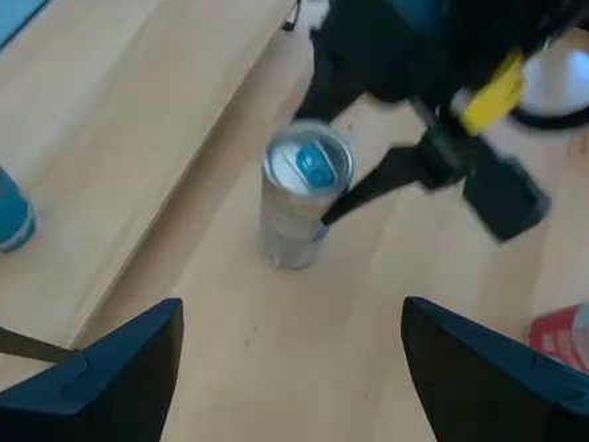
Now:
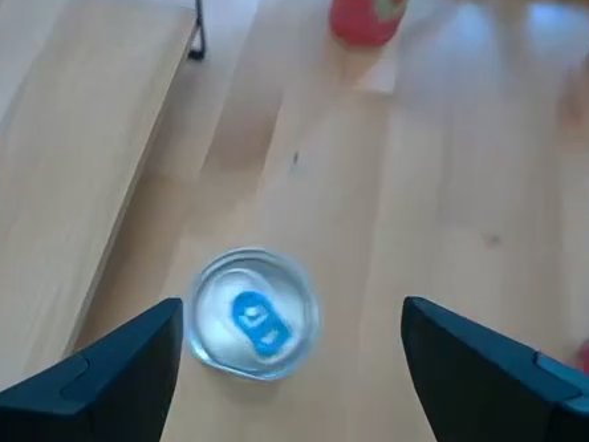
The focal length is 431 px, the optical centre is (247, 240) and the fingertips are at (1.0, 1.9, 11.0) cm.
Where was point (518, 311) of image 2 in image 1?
[491, 289]
